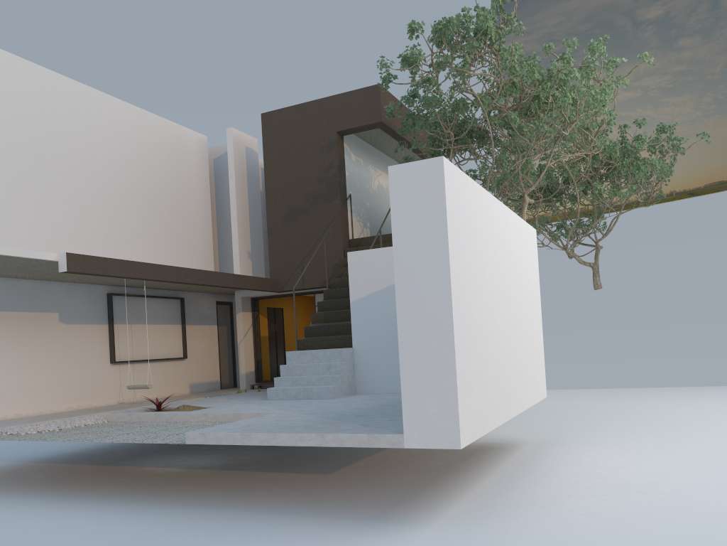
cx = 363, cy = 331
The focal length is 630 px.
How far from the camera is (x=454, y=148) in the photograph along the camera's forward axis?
1069 cm

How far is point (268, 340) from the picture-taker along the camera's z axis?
14635 millimetres

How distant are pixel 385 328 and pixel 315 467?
2.63m

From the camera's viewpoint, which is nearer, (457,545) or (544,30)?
(457,545)

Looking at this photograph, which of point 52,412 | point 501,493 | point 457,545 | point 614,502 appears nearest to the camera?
point 457,545

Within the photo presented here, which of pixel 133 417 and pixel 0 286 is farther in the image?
pixel 0 286

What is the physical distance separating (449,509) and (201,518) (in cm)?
228

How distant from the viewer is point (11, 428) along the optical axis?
838cm

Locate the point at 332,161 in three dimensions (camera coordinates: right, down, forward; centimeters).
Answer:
(-61, -339, 1246)

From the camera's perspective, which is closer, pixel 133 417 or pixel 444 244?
pixel 444 244

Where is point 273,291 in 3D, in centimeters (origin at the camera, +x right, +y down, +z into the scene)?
(-185, -85, 1292)

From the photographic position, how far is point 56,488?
25.0 feet

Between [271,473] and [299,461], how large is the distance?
770 millimetres

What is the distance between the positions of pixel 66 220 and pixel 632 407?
1099 centimetres

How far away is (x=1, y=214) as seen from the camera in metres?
9.70

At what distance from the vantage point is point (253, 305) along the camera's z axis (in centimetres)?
1415

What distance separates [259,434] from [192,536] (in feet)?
3.48

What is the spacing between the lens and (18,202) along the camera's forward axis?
999cm

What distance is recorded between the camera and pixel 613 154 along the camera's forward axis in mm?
14469

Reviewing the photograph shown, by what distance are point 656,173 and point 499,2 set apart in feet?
24.8

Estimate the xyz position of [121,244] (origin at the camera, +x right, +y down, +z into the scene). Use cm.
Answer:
(-458, -165, 1185)

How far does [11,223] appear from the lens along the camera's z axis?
9.86m

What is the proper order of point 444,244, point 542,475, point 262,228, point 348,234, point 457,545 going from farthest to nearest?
1. point 262,228
2. point 348,234
3. point 542,475
4. point 444,244
5. point 457,545
